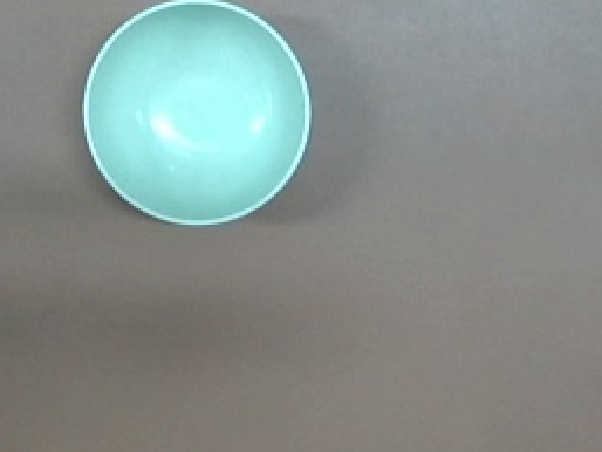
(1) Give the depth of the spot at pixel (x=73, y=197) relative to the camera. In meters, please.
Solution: 0.60m
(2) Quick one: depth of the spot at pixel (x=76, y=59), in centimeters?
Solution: 58cm
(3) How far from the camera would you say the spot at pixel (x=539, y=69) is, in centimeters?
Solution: 58cm
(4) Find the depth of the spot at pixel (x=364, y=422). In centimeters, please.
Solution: 62cm
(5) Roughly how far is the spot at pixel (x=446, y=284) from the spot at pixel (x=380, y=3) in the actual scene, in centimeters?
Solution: 19cm
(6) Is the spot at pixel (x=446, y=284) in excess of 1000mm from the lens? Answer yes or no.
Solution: No
